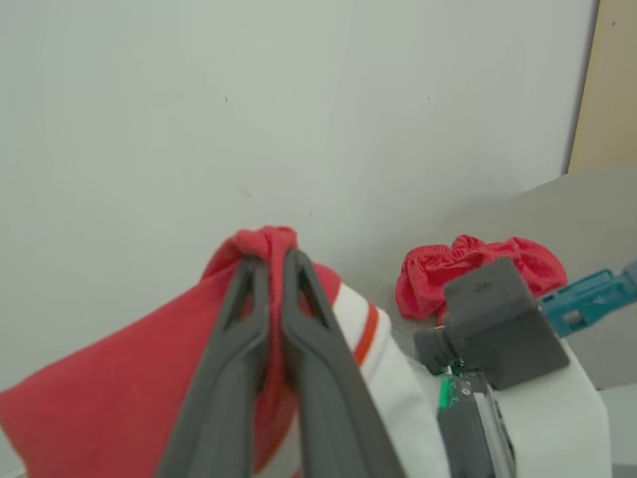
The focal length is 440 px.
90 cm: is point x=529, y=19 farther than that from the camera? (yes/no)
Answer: Yes.
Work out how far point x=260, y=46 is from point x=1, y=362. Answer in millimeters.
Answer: 648 mm.
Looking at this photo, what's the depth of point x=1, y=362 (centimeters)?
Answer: 59.0 cm.
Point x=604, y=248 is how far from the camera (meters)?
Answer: 0.697 m.
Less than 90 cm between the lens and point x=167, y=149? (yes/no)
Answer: Yes.
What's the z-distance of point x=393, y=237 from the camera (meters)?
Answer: 1.126 m.
